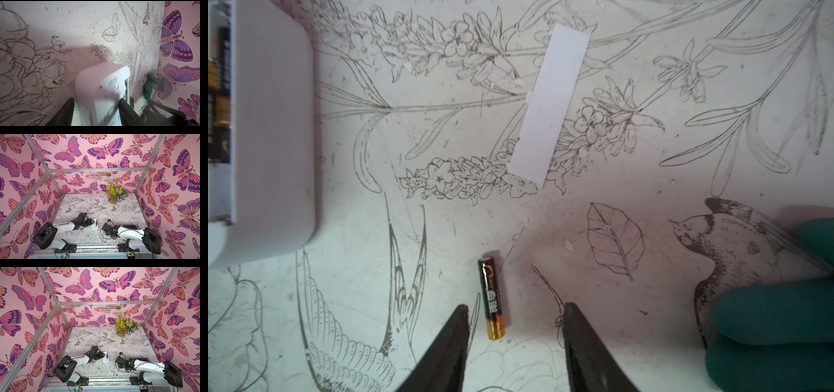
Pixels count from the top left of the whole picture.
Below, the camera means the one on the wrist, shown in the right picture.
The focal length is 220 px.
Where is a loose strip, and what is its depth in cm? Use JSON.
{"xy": [549, 105], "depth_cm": 14.0}
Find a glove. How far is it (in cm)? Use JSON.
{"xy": [767, 322], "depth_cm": 11.7}
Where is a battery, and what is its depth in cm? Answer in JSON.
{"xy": [492, 299], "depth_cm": 12.9}
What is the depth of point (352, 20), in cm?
14.6
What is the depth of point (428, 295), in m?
0.138
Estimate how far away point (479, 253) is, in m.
0.139
